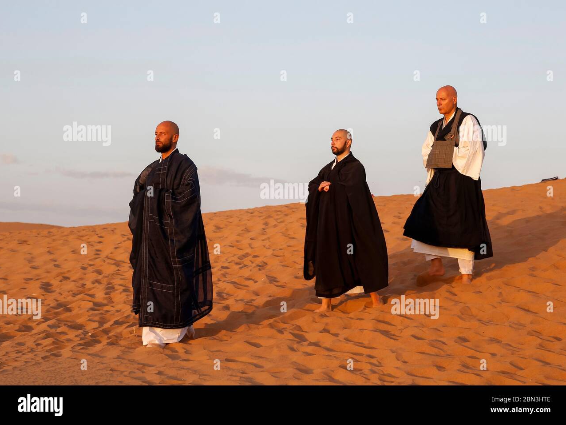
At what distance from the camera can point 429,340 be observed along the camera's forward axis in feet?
19.1

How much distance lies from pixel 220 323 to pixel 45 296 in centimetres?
373

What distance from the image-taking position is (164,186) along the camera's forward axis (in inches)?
249

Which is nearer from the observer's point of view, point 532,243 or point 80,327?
point 80,327

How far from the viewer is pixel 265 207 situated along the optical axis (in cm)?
1644

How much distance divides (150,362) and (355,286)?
2.64m

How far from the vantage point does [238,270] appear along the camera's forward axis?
1027 cm

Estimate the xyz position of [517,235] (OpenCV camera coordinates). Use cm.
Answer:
(386, 38, 988)

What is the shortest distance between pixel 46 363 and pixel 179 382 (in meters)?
1.56

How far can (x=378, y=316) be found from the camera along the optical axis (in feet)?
22.0

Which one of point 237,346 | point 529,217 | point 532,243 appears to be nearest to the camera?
point 237,346

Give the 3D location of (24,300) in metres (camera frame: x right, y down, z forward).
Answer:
(-3.95, 1.34, 9.20)

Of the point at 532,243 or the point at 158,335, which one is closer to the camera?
the point at 158,335

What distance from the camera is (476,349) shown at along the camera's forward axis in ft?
18.1

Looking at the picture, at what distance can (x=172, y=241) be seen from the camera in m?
6.15

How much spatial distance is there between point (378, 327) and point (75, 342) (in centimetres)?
331

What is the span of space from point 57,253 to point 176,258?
746 cm

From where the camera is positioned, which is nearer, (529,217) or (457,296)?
(457,296)

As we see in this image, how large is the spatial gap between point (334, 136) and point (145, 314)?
303 centimetres

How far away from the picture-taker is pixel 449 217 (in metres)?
7.59

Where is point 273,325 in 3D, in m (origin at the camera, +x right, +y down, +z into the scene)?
(-0.11, 1.28, 6.82)

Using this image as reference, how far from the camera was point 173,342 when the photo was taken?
6193mm

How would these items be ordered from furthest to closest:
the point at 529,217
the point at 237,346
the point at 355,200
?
the point at 529,217 > the point at 355,200 > the point at 237,346
